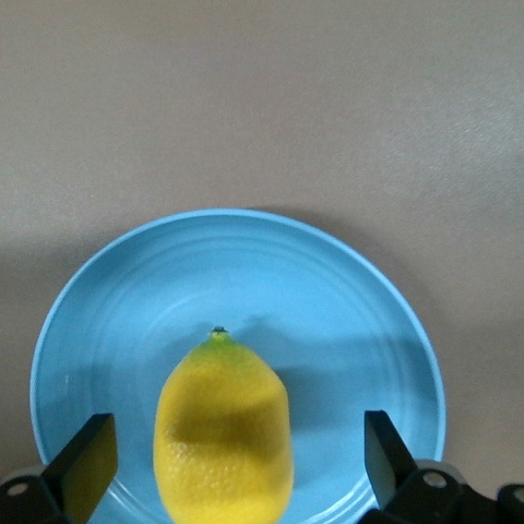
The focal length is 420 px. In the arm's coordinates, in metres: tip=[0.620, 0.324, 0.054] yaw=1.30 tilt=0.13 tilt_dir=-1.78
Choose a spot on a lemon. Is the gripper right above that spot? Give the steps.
Lemon: at (224, 452)
Where the gripper would land: (242, 412)
Gap right in the picture ≈ -0.006 m
Gap up in the picture ≈ -0.013 m
Picture right, in the arm's axes = (cos(yaw), sin(yaw)) = (cos(1.30), sin(1.30)) = (0.267, 0.964)
Picture up, in the arm's axes = (-sin(yaw), cos(yaw)) = (-0.964, 0.267)
Move = gap right · picture right + gap up · picture up = -0.006 · (0.267, 0.964) + (-0.013) · (-0.964, 0.267) = (0.011, -0.009) m
Goal = tip + move = (0.620, 0.324) + (0.011, -0.009) = (0.631, 0.315) m
Length of the move = √(0.011² + (-0.009)²) = 0.014 m
Lined up (within 0.02 m)? 0.014 < 0.02, so yes
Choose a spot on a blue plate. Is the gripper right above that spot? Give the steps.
Blue plate: at (294, 294)
Where the gripper would land: (242, 412)
Gap right in the picture ≈ 0.018 m
Gap up in the picture ≈ 0.039 m
Picture right, in the arm's axes = (cos(yaw), sin(yaw)) = (cos(1.30), sin(1.30)) = (0.267, 0.964)
Picture up, in the arm's axes = (-sin(yaw), cos(yaw)) = (-0.964, 0.267)
Move = gap right · picture right + gap up · picture up = 0.018 · (0.267, 0.964) + 0.039 · (-0.964, 0.267) = (-0.033, 0.028) m
Goal = tip + move = (0.620, 0.324) + (-0.033, 0.028) = (0.587, 0.352) m
Length of the move = √((-0.033)² + 0.028²) = 0.043 m
Lined up (within 0.02 m)? 0.043 ≥ 0.02, so no
